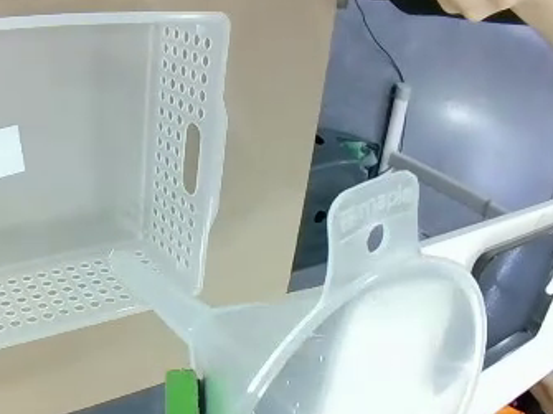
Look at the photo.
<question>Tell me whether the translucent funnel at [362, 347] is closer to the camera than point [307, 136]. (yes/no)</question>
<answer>Yes</answer>
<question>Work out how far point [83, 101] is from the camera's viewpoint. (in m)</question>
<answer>0.405 meters</answer>
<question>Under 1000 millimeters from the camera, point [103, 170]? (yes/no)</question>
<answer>Yes</answer>
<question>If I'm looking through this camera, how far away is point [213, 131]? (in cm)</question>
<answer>40.4 centimeters</answer>
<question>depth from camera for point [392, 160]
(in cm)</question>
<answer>208.4 centimeters</answer>
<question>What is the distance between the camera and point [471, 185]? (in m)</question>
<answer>2.578 meters</answer>
